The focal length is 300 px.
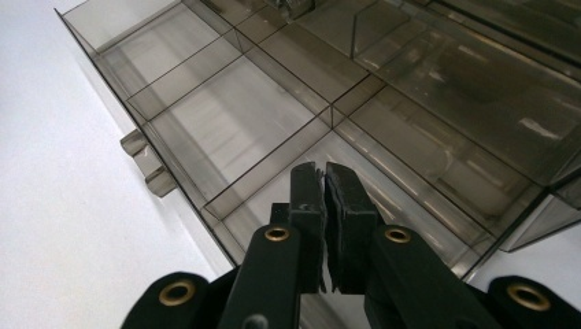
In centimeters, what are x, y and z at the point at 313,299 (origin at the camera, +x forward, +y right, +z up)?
(10.4, 0.8, -4.7)

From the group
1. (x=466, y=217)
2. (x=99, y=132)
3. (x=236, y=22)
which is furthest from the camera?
(x=236, y=22)

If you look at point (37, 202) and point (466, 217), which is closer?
point (466, 217)

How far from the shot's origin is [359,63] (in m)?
0.106

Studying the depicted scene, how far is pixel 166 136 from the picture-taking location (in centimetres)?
14.9

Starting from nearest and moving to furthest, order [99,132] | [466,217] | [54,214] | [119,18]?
1. [466,217]
2. [54,214]
3. [99,132]
4. [119,18]

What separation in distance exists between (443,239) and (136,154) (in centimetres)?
12.8

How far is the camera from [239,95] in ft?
0.511

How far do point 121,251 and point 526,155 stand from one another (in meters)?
0.146

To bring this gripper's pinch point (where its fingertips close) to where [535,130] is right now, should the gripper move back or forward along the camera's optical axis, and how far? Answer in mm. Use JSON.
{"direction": "back", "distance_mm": 42}

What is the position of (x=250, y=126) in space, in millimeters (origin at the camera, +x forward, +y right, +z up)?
(145, -19, 18)

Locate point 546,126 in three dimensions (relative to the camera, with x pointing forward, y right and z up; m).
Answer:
(0.068, 0.059, 0.009)

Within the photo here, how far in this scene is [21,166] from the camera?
15.4 centimetres

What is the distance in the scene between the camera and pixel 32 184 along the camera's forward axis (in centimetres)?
14.8

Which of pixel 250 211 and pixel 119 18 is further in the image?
pixel 119 18

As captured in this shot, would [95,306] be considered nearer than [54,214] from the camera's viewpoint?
Yes

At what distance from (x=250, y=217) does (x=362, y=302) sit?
5.4 centimetres

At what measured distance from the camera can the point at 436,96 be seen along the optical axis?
8.8cm

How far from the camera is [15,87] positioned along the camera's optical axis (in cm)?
18.5

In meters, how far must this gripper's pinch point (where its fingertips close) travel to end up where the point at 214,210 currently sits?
0.045

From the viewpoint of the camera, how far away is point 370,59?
0.100m

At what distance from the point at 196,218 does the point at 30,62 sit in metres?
0.173

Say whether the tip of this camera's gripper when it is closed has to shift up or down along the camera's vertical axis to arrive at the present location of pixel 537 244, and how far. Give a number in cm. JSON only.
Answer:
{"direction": "down", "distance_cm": 2.2}

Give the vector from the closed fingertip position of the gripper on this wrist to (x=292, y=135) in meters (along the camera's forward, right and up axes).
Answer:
(0.026, -0.008, 0.020)

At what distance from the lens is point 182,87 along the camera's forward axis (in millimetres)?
164

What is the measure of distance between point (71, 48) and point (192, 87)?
4.06 inches

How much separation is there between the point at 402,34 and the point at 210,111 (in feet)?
0.331
